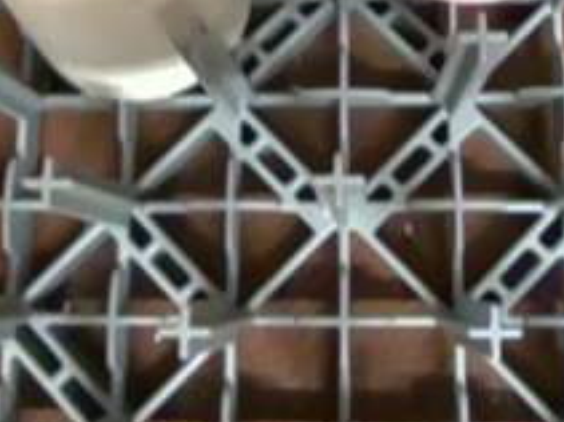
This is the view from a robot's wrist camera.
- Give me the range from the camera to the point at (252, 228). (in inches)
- Maybe 12.0 inches.
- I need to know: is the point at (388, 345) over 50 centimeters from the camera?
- No
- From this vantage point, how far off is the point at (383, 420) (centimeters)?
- Roughly 30.1 centimeters.
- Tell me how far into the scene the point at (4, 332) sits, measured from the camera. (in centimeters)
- It's roughly 28.7 centimeters from the lens.
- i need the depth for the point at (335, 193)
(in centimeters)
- I'd estimate 27.3 centimeters.
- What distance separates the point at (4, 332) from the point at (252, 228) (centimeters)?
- My estimate is 8.7 centimeters.
